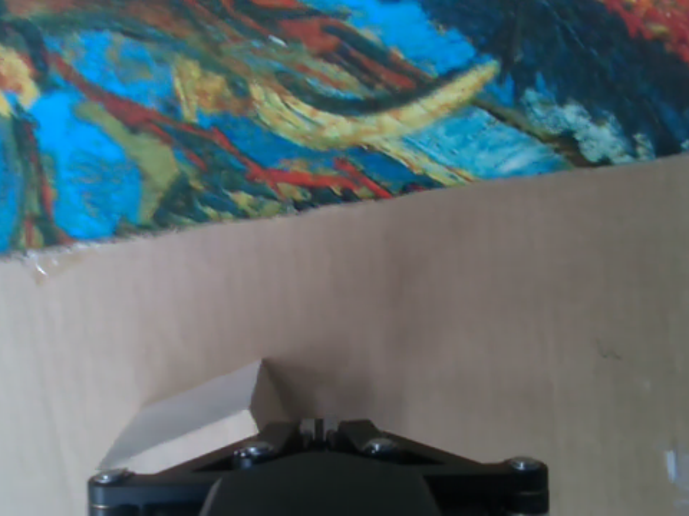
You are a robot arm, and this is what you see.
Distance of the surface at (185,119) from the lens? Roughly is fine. 0.27 m
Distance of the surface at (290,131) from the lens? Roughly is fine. 0.28 m
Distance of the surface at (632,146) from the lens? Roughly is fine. 0.29 m
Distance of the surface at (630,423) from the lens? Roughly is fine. 0.30 m
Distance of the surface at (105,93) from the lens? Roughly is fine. 0.27 m
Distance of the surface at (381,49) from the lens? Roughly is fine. 0.27 m
